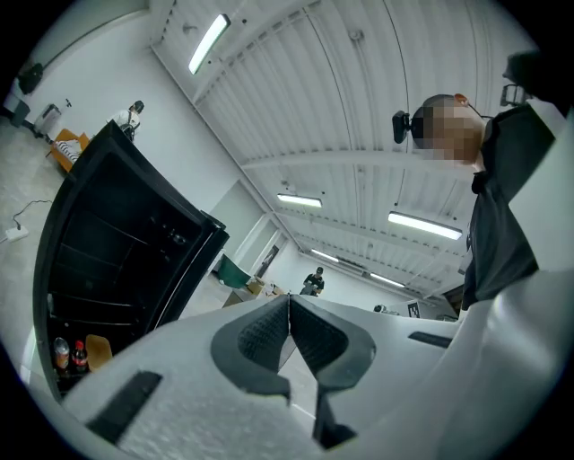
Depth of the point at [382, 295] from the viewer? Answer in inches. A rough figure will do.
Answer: The camera sees the point at [382, 295] at a depth of 143 inches.
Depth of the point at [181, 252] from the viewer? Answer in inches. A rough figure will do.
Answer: The camera sees the point at [181, 252] at a depth of 14 inches.
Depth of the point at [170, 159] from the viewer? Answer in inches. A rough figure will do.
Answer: The camera sees the point at [170, 159] at a depth of 79 inches.
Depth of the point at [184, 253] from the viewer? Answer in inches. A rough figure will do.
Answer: The camera sees the point at [184, 253] at a depth of 14 inches.
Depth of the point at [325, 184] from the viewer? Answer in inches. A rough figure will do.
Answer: The camera sees the point at [325, 184] at a depth of 100 inches.
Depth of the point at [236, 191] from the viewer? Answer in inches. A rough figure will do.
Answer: The camera sees the point at [236, 191] at a depth of 138 inches.
